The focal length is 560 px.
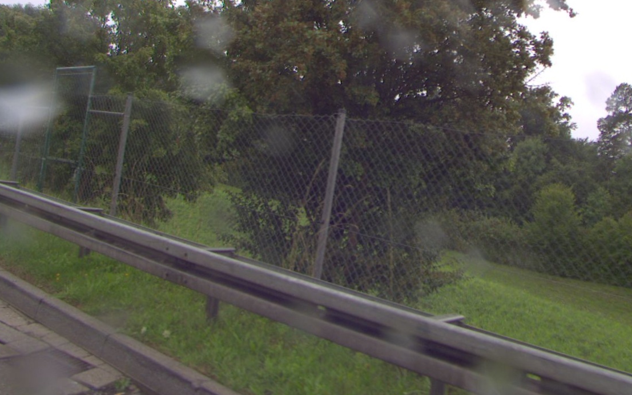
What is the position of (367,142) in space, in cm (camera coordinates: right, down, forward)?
(84, -85, 896)

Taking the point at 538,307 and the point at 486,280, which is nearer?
the point at 538,307

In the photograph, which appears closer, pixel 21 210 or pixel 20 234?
pixel 21 210

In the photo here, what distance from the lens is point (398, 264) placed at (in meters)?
9.88

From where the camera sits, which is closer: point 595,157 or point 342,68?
point 342,68

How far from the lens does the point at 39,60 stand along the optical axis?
20.7 metres

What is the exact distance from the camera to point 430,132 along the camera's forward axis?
420 inches

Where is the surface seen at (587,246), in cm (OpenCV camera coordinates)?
(1903, 333, 3800)

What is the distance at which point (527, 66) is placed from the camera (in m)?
8.73

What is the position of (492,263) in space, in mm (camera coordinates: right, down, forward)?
(13384, 4788, 41681)

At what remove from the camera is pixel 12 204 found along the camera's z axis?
20.7 ft

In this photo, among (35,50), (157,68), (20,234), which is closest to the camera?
(20,234)

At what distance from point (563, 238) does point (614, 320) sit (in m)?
8.78

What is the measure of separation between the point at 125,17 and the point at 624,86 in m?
58.5

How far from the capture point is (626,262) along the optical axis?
35693 mm

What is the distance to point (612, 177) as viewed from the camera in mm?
57448

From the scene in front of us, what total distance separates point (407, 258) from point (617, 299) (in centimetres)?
3019

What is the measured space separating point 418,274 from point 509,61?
12.8 ft

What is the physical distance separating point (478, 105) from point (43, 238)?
6.72 metres

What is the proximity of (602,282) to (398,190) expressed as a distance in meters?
33.0

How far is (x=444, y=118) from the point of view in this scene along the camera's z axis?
9.22 m

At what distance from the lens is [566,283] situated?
37563mm

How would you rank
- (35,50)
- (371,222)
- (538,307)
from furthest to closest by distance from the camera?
(538,307) > (35,50) > (371,222)
